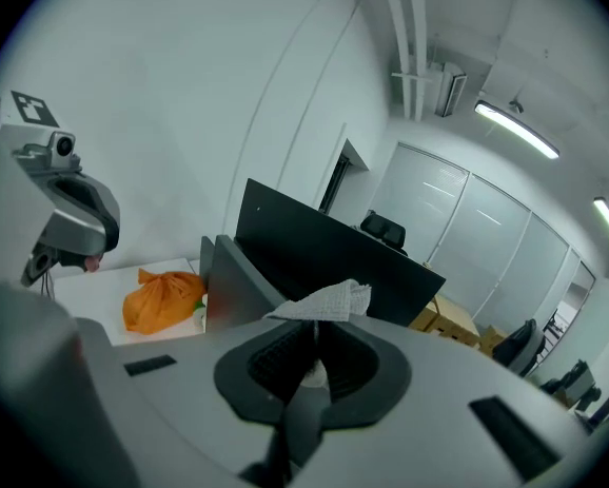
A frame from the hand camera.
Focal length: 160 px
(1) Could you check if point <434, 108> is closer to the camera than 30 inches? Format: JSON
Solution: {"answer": false}
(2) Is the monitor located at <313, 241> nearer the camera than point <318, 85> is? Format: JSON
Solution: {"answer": true}
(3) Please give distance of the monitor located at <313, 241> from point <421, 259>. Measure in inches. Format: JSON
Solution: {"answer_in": 93.8}
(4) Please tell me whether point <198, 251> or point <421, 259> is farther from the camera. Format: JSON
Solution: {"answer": "point <421, 259>"}
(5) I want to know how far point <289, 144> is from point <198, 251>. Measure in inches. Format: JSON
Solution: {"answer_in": 31.7}
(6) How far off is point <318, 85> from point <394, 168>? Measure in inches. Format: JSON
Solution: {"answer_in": 72.2}
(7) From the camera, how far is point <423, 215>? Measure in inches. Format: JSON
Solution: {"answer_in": 76.6}
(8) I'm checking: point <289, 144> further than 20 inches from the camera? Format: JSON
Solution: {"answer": true}
